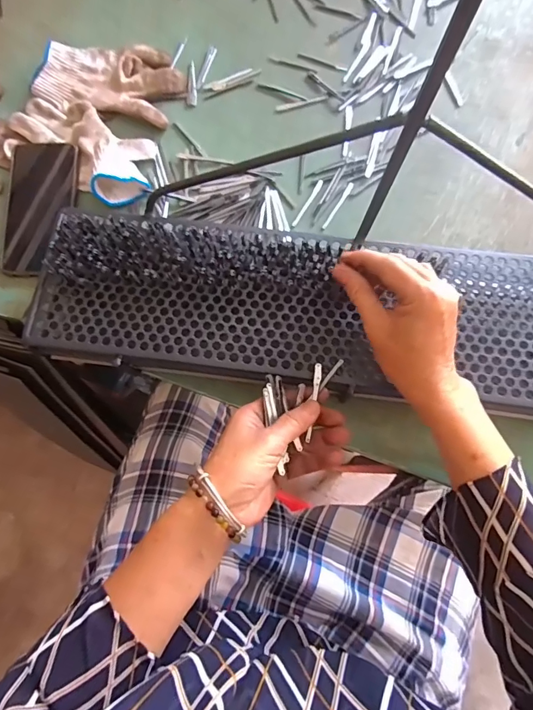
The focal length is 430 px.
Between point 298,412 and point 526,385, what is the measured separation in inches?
7.97

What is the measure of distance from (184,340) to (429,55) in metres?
0.492

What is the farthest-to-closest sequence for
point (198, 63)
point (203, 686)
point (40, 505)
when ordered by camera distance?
point (40, 505) > point (198, 63) > point (203, 686)

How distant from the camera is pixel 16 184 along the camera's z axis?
1.589ft

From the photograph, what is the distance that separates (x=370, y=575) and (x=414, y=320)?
287mm

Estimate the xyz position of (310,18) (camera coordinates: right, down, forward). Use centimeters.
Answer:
(5.9, -45.2, 56.8)

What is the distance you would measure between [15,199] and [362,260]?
404 mm

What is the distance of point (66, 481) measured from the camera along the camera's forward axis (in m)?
1.040

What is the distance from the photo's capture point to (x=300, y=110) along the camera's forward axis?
0.536m

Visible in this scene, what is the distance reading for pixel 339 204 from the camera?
499 millimetres

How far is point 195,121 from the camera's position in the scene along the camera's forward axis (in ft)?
1.720

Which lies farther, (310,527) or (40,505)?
(40,505)

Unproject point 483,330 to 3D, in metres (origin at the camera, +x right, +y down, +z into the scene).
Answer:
(0.195, -0.023, 0.391)

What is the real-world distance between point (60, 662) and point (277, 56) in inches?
26.41

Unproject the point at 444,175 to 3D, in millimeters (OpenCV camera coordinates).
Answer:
(210, -213, 509)

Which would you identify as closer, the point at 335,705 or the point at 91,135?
the point at 335,705

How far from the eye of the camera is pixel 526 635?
0.959 ft

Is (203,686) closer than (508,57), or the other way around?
(203,686)

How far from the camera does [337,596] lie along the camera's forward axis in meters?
0.421

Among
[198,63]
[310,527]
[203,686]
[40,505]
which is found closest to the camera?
[203,686]

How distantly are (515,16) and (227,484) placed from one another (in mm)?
700

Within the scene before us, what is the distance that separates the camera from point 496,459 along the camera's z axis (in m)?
0.308

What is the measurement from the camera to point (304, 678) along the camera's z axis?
30.4 cm
